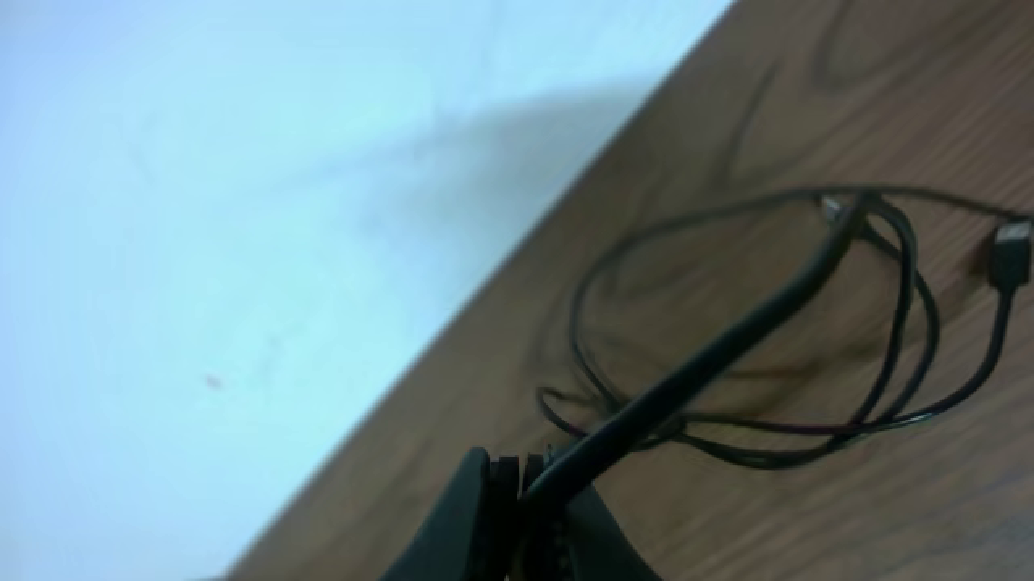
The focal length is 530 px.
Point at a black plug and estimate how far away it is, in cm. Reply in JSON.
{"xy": [1010, 247], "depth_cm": 27.1}
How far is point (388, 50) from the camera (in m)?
0.302
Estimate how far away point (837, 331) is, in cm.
30.9
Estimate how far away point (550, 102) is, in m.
0.385
